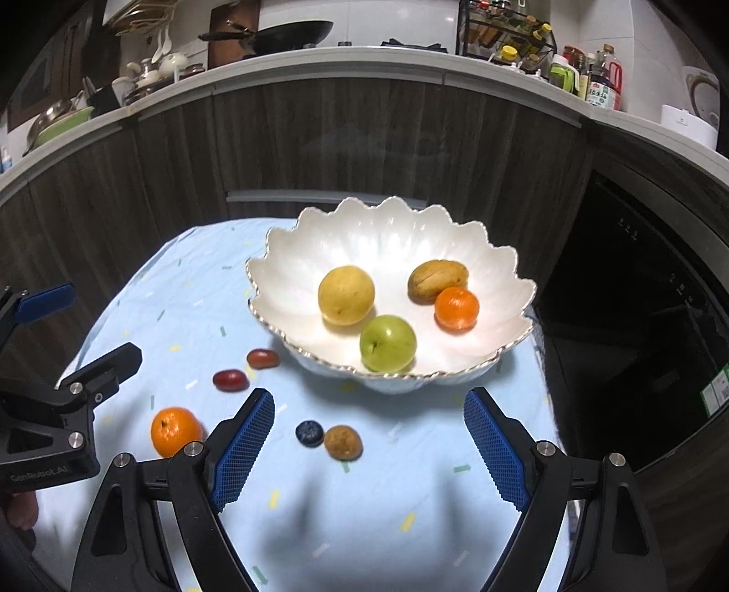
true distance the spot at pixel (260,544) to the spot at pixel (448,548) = 5.2 inches
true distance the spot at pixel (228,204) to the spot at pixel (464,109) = 27.7 inches
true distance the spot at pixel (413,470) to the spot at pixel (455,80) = 27.3 inches
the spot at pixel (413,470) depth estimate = 7.4 inches
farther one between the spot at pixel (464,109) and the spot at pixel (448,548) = The spot at pixel (464,109)
